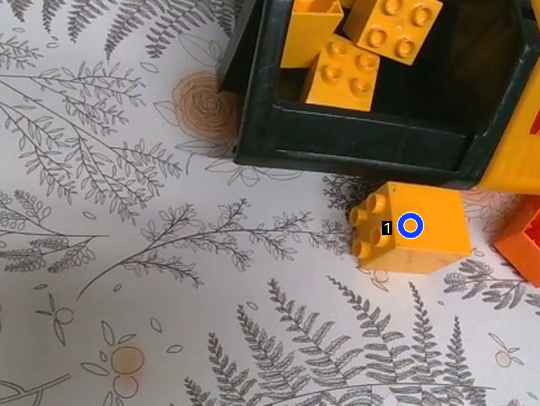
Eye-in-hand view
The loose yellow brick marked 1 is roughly 5.2 centimetres across.
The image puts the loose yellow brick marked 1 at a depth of 21.7 centimetres.
